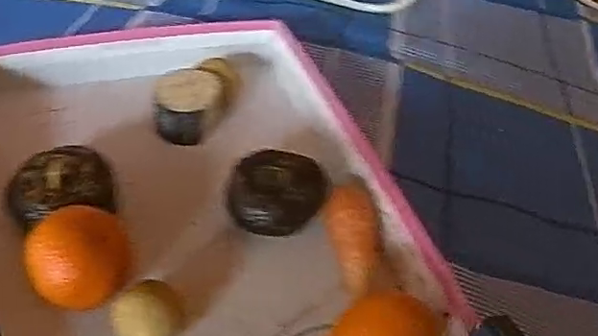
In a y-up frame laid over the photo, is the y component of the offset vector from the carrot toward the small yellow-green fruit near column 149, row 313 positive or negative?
Negative
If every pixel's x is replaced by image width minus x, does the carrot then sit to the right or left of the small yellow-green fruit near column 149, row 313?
Left
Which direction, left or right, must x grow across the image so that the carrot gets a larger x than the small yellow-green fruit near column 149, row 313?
Right
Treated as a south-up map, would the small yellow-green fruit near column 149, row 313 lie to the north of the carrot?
Yes
